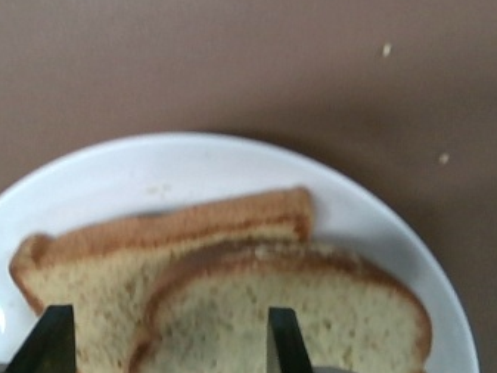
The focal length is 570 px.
Aligning the TCP with the plate near (223, 164) requires a shift to the right.
Projected onto the approach axis, the distance from the fingertips to the plate near (223, 164) comes to 5cm.
